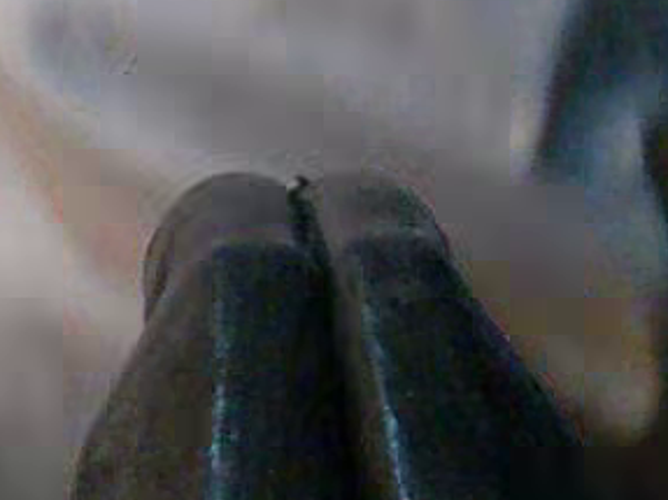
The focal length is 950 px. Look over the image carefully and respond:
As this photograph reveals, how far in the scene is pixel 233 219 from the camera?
7.4 centimetres

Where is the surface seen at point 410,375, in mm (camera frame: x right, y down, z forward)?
(5, 8, 62)

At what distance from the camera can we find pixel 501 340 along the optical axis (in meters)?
0.068

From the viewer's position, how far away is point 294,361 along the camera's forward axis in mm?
63

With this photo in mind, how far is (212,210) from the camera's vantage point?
7.6 cm

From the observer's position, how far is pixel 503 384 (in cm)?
6.3

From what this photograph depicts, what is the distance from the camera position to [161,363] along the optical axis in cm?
6.3

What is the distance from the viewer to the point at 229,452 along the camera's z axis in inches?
2.25

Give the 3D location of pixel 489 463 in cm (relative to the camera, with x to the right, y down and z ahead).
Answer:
(0.9, 1.3, 5.8)

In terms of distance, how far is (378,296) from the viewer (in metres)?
0.067

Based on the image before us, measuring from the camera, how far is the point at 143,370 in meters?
0.065
